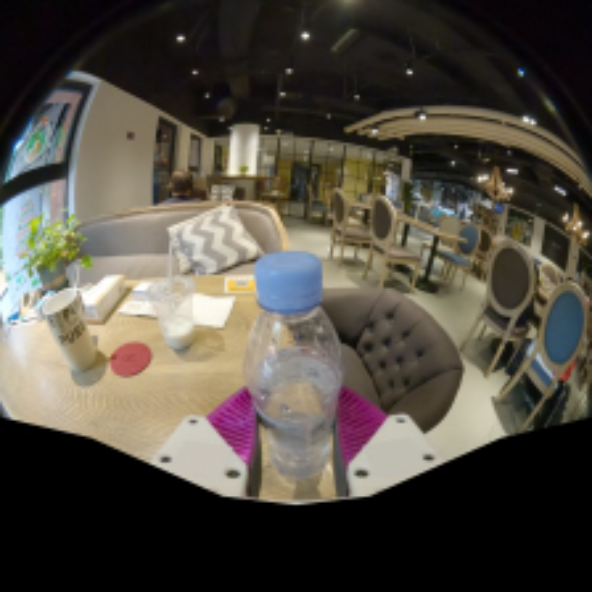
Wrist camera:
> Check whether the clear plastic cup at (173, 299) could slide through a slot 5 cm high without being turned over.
no
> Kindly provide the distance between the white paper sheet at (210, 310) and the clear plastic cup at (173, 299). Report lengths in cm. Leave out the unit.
17.2
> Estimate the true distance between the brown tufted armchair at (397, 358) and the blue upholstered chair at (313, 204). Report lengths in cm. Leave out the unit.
610.6
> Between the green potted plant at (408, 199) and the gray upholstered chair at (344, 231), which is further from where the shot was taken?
green potted plant
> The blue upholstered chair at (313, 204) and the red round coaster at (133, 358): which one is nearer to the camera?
red round coaster
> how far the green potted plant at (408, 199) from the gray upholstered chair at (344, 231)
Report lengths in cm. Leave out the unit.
395.8
